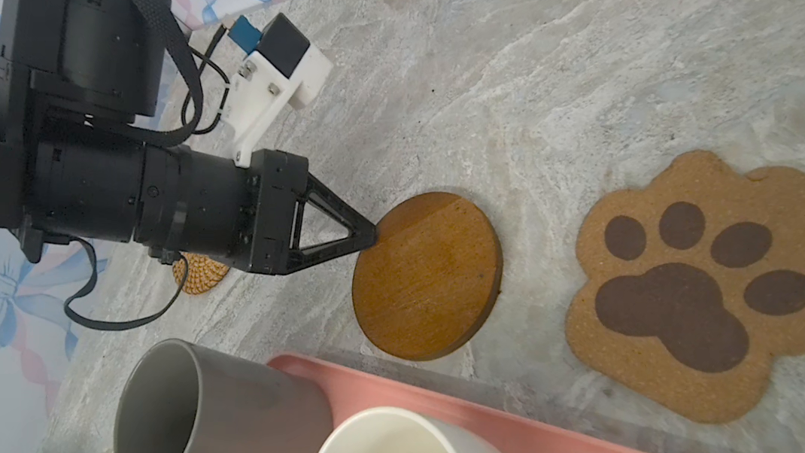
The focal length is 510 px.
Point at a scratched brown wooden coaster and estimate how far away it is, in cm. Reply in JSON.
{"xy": [429, 276], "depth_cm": 33.2}
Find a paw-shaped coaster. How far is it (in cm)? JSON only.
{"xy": [719, 285], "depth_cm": 24.0}
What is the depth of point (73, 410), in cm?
57.2
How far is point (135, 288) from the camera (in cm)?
57.5
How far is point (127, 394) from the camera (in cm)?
30.8
